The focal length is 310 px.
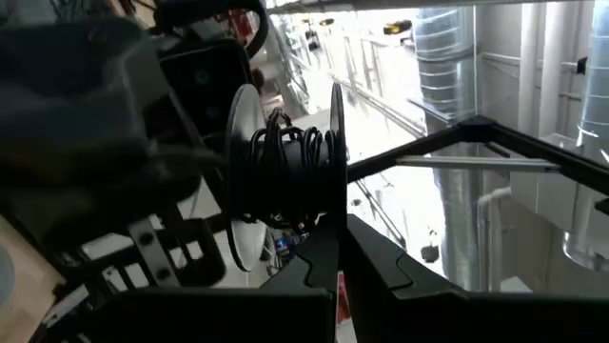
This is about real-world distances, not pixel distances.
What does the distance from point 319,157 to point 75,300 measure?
0.791 m

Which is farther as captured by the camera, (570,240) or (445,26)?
(445,26)

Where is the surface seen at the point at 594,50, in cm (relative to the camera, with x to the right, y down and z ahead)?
(115.3, -49.6, 122.4)

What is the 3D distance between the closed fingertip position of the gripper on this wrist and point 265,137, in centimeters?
4.5

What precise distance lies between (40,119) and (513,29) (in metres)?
2.676

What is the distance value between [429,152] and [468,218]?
2.807 metres

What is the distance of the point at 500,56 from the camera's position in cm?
228.3

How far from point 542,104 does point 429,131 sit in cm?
104.9

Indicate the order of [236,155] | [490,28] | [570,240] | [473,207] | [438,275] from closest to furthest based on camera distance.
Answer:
[438,275]
[236,155]
[570,240]
[490,28]
[473,207]

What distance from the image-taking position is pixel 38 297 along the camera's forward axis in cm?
62.0

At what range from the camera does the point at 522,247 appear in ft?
8.463

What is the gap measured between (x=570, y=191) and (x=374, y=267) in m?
2.009

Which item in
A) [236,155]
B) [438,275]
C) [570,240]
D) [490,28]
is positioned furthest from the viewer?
[490,28]

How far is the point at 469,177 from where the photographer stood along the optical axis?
289.8 centimetres

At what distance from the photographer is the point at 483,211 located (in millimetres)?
2488

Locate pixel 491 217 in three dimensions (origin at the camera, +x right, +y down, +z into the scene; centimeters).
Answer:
(147.5, 34.8, 243.8)

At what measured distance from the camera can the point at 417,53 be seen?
258.3 centimetres

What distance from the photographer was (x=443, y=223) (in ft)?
10.686

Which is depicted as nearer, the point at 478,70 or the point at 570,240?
the point at 570,240

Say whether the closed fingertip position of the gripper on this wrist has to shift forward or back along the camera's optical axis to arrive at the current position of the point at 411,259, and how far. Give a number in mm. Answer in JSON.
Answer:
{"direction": "back", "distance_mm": 40}

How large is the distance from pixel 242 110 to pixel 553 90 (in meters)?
2.401

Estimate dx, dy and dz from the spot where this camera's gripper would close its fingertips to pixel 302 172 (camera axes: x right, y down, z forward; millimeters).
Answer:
(-12, -19, 8)

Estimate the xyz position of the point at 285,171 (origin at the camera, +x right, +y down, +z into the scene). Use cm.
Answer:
(-0.8, -0.1, 11.8)

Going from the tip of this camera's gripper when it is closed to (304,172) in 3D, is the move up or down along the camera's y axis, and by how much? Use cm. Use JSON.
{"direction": "up", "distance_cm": 1.9}

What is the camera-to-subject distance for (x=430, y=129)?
9.502 feet

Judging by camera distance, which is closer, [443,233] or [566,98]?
[566,98]

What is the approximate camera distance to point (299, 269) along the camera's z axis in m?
0.066
